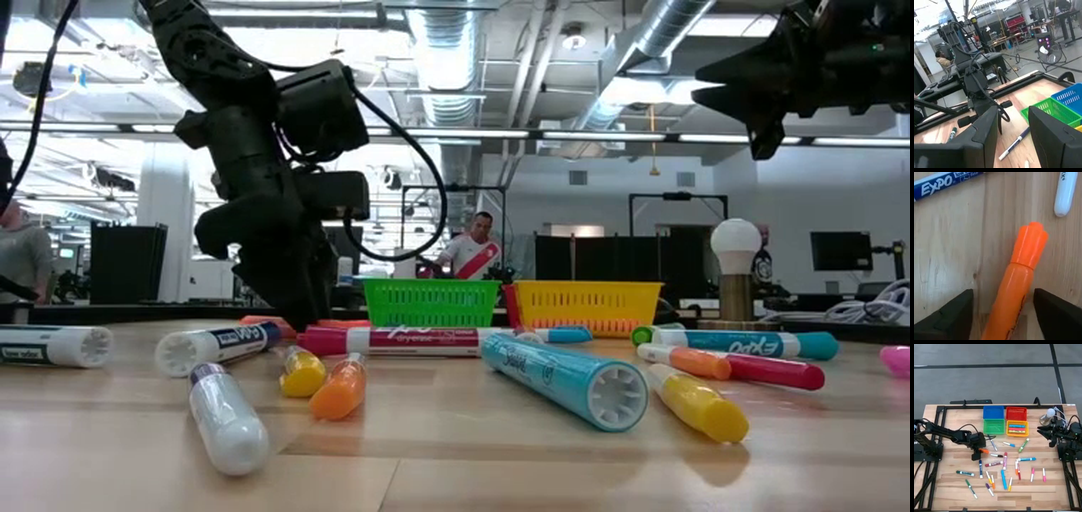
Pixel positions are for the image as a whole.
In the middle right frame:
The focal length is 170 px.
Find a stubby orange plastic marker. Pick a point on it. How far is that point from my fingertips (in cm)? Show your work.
Where the fingertips would meet: at (1005, 297), depth ≈ 11.0 cm
Stubby orange plastic marker: at (1012, 296), depth ≈ 9.3 cm
Forward = object depth - fingertip depth = 9.3 - 11.0 = -1.7 cm
Right of the fingertips ≈ 0.2 cm
Down from the fingertips ≈ -0.3 cm
Straight-line distance = √(forward² + right² + down²) = √((-1.7)² + 0.2² + (-0.3)²) = 1.7 cm
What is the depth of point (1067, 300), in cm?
11.2
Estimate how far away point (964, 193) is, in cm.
11.5
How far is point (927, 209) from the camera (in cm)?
11.2
